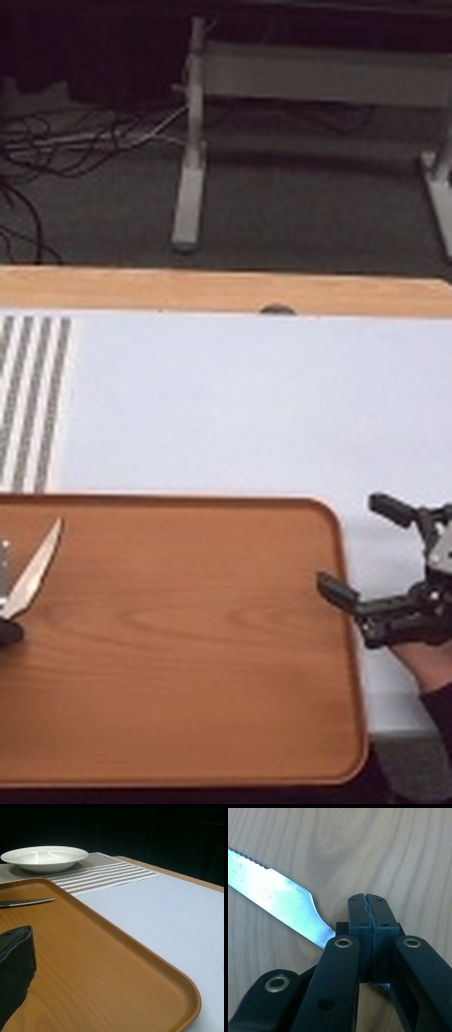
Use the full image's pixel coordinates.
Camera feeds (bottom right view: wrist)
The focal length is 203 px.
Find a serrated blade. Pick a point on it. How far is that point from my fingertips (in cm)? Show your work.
Where the fingertips would meet: at (360, 911), depth ~ 10.8 cm
Serrated blade: at (250, 885), depth ~ 11.1 cm
Ahead = object depth - fingertip depth = 11.1 - 10.8 = 0.3 cm
Right of the fingertips ~ -6.0 cm
Down from the fingertips ~ -1.4 cm
Distance = sqrt(ahead**2 + right**2 + down**2) = sqrt(0.3**2 + (-6.0)**2 + (-1.4)**2) = 6.2 cm
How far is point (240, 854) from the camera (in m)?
0.114
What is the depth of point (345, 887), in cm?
11.6
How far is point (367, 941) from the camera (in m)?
0.082
